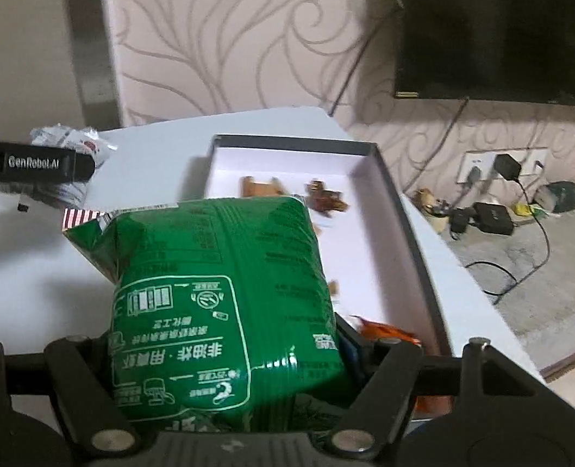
<question>Does point [468, 181] appear deeper in the image than point [113, 87]?</question>
<answer>Yes.</answer>
<question>Say how far point [184, 63] is from point [331, 108]. Use inches.</question>
<answer>10.9 in.</answer>
<question>Verify: point [560, 248] has smaller depth from the camera than point [27, 409].</question>
<answer>No.</answer>
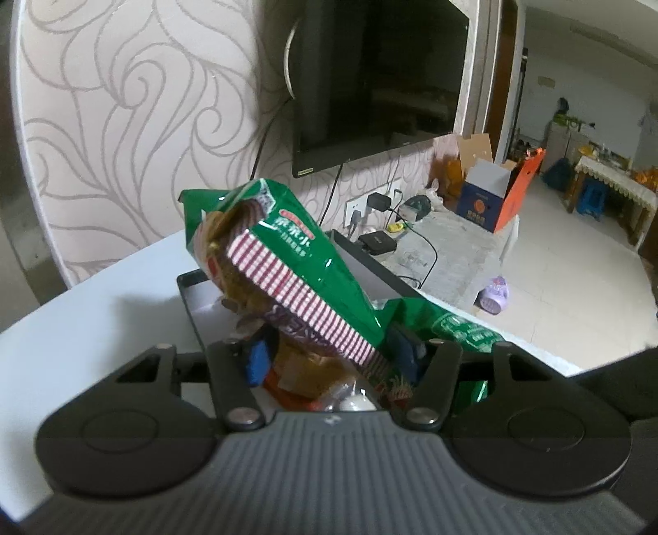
<question>Does point [421, 444] appear deeper in the image than point [463, 15]?</question>
<answer>No.</answer>
<question>Say how far point [150, 82] is from point [444, 161]. Use inches.</question>
<answer>56.4 in.</answer>
<question>Verify: point [444, 161] has smaller depth from the camera than point [150, 82].</question>
<answer>No.</answer>
